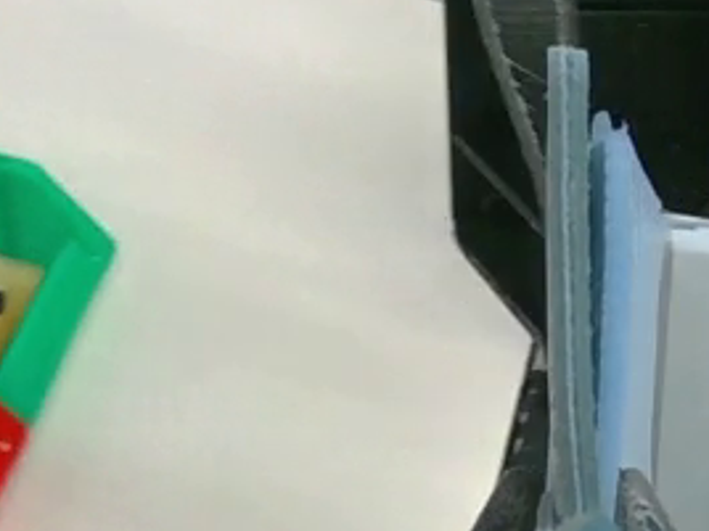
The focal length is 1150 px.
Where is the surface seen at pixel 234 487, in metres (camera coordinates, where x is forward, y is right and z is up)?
(0.620, -0.061, -0.117)

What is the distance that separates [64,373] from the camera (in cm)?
65.0

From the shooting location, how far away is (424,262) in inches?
28.66

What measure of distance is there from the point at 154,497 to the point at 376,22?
1.315 feet

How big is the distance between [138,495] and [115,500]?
0.012 metres

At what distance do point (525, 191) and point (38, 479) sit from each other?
440 mm

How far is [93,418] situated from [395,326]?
17.6 centimetres

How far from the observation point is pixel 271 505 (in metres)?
0.616

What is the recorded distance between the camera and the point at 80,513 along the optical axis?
0.603 m

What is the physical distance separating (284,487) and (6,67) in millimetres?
333

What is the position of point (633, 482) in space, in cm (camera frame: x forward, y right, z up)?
(13.2, 3.3, -2.6)

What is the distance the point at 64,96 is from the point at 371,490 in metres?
0.323

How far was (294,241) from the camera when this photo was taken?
724 mm

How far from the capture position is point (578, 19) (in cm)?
23.5

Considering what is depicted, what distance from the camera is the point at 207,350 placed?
670 millimetres

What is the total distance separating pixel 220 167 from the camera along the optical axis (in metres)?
0.751

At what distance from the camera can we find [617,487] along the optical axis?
0.128m

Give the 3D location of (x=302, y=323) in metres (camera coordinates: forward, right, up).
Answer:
(0.688, -0.027, -0.035)
